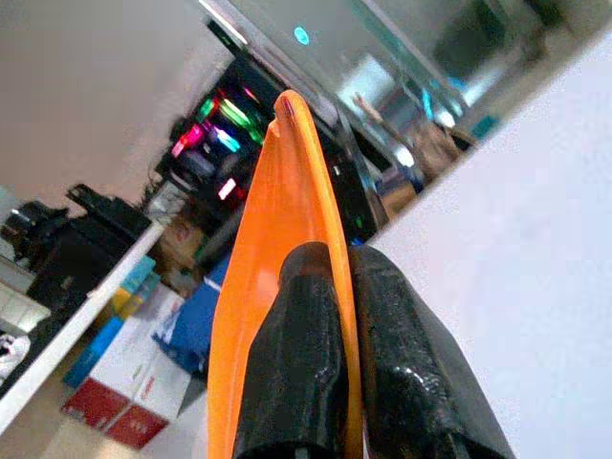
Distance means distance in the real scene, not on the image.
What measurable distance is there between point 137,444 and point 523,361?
0.910 m

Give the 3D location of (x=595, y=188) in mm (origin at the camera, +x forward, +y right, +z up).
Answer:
(343, 264, 33)

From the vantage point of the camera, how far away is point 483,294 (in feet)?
1.196

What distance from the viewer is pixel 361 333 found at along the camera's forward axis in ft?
0.209

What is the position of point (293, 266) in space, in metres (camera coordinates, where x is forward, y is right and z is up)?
(0.078, -0.002, -0.008)

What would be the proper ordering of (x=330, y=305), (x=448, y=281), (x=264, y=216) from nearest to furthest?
(x=330, y=305) → (x=264, y=216) → (x=448, y=281)

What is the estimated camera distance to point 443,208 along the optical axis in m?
0.528

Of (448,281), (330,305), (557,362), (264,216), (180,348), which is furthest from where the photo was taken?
(180,348)

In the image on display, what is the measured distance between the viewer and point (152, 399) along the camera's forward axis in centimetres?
86.0

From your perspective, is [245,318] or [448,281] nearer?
[245,318]

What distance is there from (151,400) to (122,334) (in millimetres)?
171

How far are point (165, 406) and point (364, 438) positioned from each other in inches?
37.31

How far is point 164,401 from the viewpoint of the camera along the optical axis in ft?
2.874

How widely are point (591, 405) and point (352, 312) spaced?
0.842 ft

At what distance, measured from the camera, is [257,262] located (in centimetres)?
20.3

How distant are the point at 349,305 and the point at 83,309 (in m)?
0.893

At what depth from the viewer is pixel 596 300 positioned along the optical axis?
275mm

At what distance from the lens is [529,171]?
17.09 inches

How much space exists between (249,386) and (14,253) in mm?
1220

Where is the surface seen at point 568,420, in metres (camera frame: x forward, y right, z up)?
(0.239, 0.167, -0.123)

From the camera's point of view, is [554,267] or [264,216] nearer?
[264,216]

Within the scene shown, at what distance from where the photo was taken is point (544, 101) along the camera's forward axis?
1.655 ft

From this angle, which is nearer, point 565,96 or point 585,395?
point 585,395
